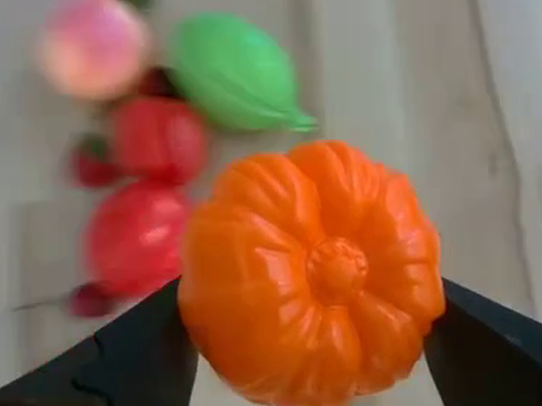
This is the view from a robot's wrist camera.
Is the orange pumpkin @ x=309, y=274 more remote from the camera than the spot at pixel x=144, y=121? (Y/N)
N
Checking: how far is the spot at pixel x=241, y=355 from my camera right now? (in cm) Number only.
8.0
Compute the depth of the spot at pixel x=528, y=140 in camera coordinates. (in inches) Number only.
10.3
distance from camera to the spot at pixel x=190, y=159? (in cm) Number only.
22.8
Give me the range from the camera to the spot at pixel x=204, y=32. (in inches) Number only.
9.3
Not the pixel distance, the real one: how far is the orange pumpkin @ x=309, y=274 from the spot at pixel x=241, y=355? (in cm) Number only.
1.9
